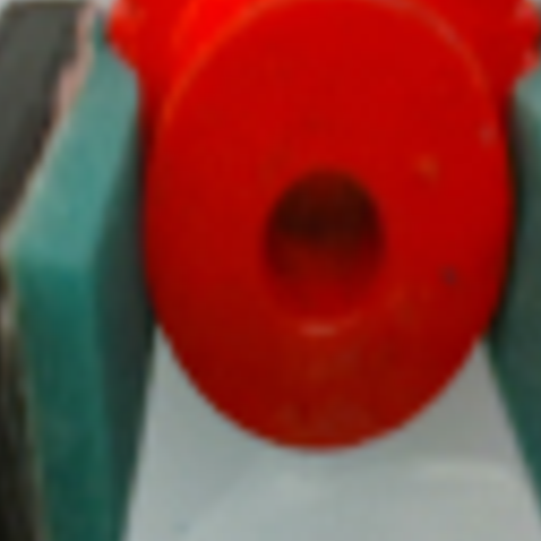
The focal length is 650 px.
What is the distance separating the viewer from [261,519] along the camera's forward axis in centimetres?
30.4

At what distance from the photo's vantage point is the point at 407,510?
304mm

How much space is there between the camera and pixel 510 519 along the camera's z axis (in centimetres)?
31.4

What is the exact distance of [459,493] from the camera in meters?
0.306

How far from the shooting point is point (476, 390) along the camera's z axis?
0.293m

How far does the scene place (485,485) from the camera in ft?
1.008

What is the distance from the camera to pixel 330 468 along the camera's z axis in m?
0.298

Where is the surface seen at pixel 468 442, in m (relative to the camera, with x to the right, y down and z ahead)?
(0.097, 0.084, 0.301)

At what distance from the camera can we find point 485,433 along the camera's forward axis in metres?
0.301

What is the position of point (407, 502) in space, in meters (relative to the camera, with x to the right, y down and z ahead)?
(0.069, 0.115, 0.303)

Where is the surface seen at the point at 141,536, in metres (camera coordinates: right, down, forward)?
(-0.064, 0.134, 0.303)

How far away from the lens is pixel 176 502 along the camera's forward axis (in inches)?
11.83
